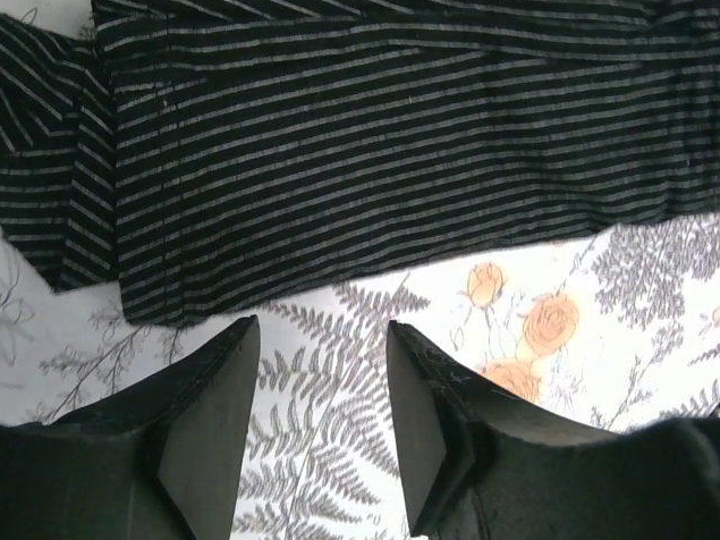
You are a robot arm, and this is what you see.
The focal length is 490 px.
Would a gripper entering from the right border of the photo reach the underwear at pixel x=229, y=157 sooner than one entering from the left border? No.
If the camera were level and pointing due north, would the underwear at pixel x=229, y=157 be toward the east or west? West.
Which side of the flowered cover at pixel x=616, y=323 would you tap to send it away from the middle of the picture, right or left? Left.
